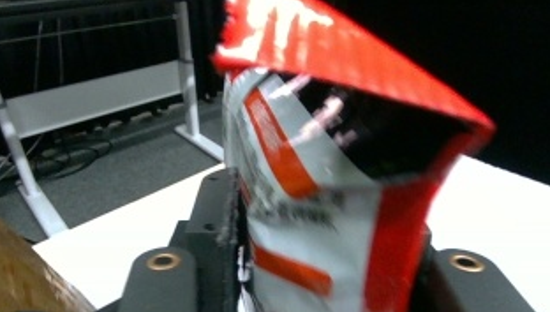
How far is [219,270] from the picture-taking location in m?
0.07

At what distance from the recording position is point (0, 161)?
1590 millimetres

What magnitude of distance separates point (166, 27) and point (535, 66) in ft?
4.57

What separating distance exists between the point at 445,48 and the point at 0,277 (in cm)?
131.8

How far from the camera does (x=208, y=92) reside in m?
2.27

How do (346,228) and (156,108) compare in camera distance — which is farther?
(156,108)

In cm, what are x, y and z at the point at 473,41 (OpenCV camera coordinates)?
(57.2, -33.0, 114.8)

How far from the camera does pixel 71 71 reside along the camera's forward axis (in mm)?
1526

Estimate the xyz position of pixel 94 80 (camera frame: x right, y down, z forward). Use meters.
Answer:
(-0.731, -0.306, 1.527)

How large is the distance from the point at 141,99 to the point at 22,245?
1678 mm

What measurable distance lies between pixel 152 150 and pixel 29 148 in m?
0.52

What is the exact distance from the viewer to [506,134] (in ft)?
3.77

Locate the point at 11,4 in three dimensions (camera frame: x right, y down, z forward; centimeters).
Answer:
(-55.2, -31.7, 78.7)

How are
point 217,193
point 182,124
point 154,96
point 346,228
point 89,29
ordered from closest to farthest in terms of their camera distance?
1. point 346,228
2. point 217,193
3. point 89,29
4. point 154,96
5. point 182,124

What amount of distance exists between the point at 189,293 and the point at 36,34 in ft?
5.40

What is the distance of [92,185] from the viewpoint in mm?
1516

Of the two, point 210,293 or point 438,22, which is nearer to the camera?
point 210,293

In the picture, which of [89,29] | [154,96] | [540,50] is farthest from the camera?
[154,96]

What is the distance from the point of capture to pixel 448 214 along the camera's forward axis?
0.35m

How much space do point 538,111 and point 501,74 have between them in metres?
0.14

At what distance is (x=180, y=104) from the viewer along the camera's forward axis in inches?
85.91

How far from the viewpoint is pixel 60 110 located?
57.82 inches

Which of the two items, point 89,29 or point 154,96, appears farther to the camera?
point 154,96
